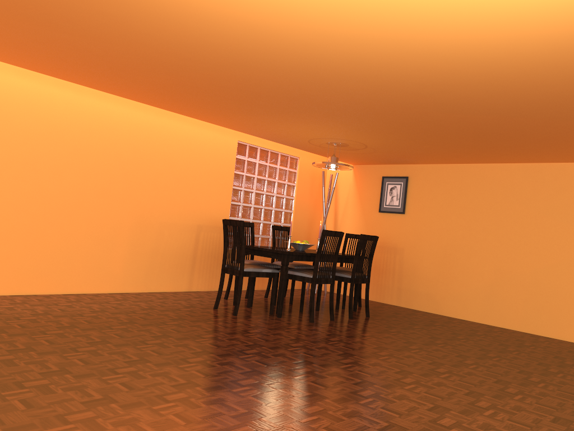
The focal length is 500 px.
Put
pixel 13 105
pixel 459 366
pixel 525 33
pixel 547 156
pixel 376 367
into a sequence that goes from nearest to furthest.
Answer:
pixel 525 33
pixel 376 367
pixel 459 366
pixel 13 105
pixel 547 156

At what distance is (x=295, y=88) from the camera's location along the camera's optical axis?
11.0ft

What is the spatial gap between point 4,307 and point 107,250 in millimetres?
1161

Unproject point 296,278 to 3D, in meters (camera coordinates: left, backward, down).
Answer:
(-0.09, -4.40, 0.55)

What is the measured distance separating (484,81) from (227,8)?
4.93 feet

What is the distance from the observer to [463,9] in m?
1.99

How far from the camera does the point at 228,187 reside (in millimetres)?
5613

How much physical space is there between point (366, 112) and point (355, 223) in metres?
2.87

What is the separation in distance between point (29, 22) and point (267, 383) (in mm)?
2265

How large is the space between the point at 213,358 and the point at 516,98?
2.38 metres

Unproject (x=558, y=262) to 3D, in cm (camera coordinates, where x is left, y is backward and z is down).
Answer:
(-264, -485, 46)

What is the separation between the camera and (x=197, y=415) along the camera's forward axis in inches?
76.9

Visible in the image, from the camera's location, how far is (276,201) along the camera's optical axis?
20.4 ft

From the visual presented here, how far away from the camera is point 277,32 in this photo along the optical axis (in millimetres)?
2431

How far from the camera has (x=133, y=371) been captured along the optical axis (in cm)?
242

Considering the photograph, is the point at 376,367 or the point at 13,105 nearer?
the point at 376,367

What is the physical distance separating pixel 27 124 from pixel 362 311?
360 centimetres

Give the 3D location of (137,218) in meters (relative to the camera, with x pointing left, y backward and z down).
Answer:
(1.44, -4.80, 0.02)

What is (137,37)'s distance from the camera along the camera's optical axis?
2703 mm

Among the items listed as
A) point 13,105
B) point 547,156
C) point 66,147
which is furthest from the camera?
point 547,156

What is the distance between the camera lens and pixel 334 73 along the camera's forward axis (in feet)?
9.66

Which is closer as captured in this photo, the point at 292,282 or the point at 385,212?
the point at 292,282

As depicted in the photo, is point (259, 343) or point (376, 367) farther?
point (259, 343)
